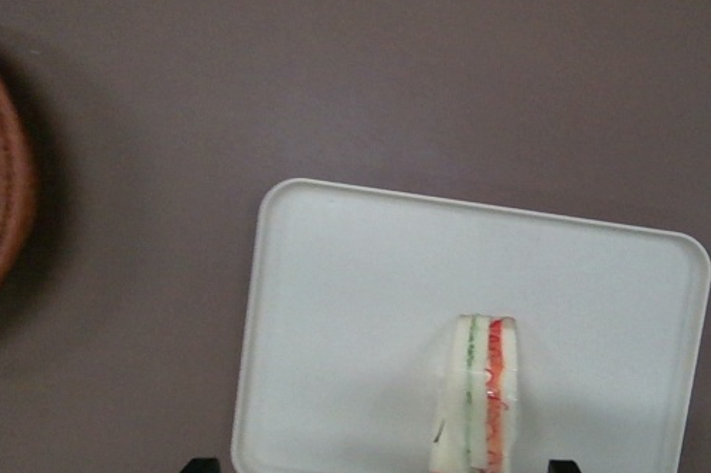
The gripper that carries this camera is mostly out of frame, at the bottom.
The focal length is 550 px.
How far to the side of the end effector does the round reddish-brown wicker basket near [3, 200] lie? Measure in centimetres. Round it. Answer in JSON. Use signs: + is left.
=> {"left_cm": 30}
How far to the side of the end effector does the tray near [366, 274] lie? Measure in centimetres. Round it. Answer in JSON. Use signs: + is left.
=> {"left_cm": 4}
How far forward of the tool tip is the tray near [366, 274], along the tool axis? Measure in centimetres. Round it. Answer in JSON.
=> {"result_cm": 31}
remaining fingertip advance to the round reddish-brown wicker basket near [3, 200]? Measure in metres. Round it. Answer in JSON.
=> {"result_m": 0.26}
